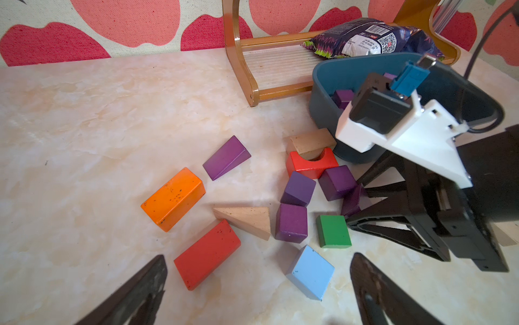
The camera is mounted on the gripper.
What's the image-vertical offset of the storage bin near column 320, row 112 from the gripper's line in the wrist camera (inches)? Tell me briefly.
Answer: 0.9 in up in the tool frame.
The green cube: how far in front of the fingers, along the direction the hand points (inches)? Answer in a sentence.
Answer: The green cube is 3.2 in ahead.
from the fingertips, is the purple brick under 10 in away
Return a boolean.
Answer: true
